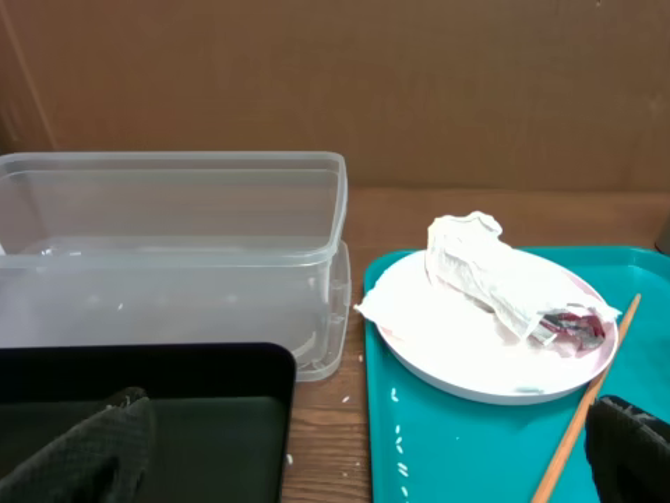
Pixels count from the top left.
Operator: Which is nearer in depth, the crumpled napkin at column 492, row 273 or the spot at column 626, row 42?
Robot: The crumpled napkin at column 492, row 273
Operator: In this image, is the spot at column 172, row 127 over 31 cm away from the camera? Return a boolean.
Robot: True
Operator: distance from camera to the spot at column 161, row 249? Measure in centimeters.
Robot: 47.4 cm
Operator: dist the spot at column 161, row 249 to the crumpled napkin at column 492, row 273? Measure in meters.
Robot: 0.324 m
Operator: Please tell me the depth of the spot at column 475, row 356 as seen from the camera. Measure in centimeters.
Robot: 32.5 cm
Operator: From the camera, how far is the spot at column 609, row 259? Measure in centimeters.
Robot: 42.3 cm
